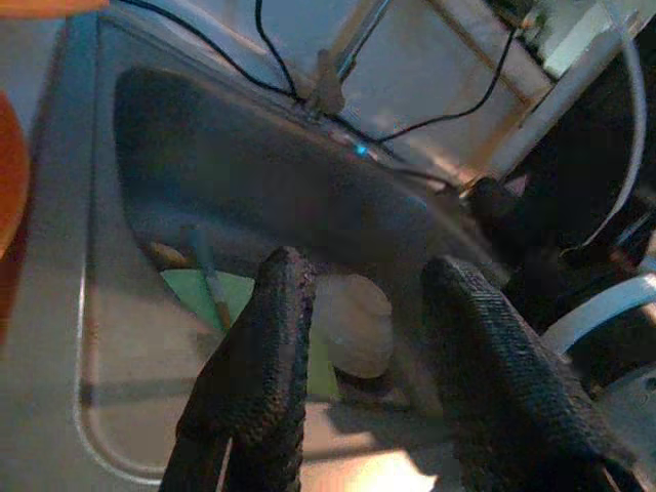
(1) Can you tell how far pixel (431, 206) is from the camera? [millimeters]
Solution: About 574 millimeters.
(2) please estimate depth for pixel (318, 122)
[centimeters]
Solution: About 50.4 centimeters.
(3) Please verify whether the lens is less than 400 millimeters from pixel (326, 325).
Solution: No.
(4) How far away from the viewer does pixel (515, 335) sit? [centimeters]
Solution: About 6.7 centimeters.
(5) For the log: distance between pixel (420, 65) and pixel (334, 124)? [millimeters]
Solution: About 148 millimeters.
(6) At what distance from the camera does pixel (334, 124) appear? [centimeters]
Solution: About 56.6 centimeters.
